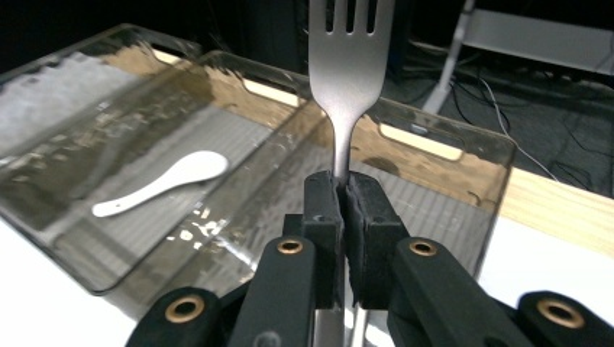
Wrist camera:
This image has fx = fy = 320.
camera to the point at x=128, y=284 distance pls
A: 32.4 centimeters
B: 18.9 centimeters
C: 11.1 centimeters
B
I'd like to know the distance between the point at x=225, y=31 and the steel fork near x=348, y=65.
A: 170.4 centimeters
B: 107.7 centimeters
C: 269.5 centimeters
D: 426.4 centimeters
A
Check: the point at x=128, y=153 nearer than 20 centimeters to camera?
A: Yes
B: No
B
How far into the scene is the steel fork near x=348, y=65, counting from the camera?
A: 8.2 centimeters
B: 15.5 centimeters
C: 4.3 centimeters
A
